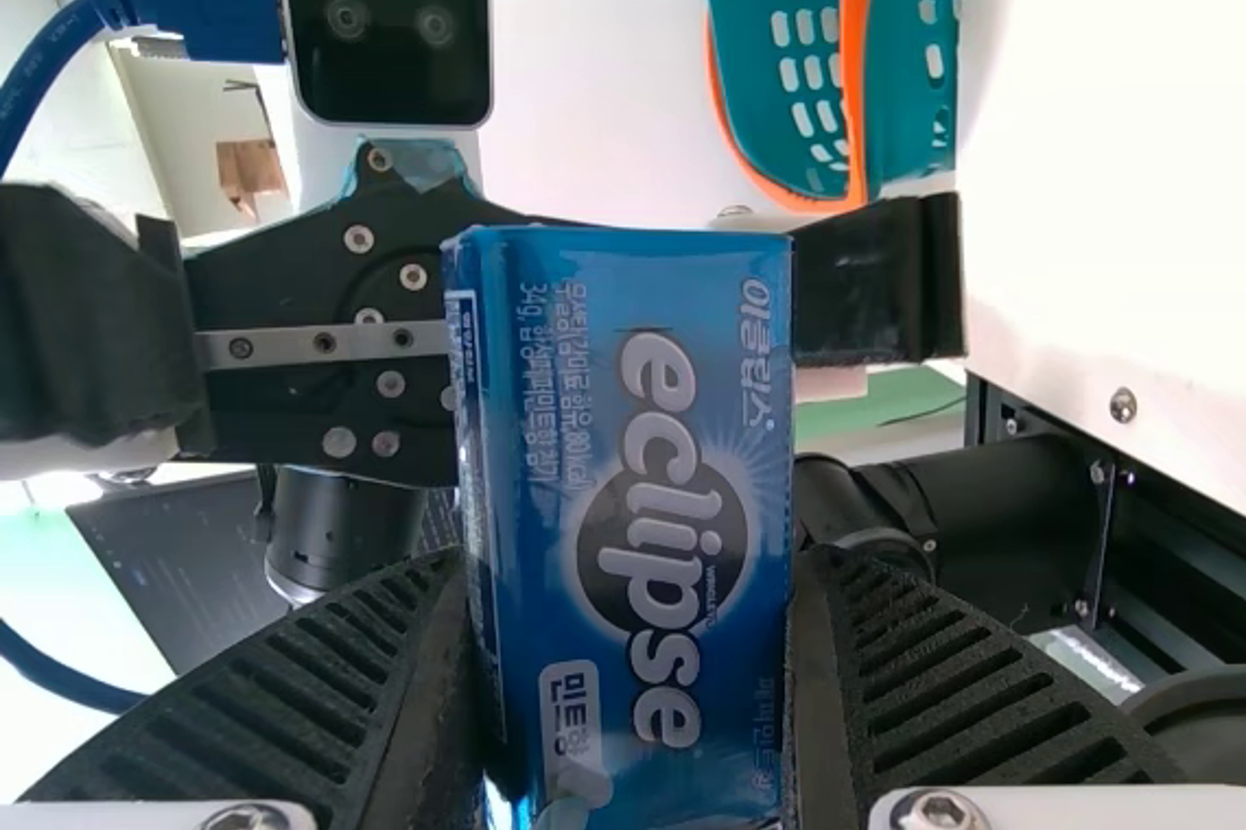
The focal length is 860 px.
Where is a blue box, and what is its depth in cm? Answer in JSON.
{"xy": [619, 357], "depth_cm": 9.1}
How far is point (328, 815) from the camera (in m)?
0.071
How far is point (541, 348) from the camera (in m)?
0.088
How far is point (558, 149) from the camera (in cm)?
72.0
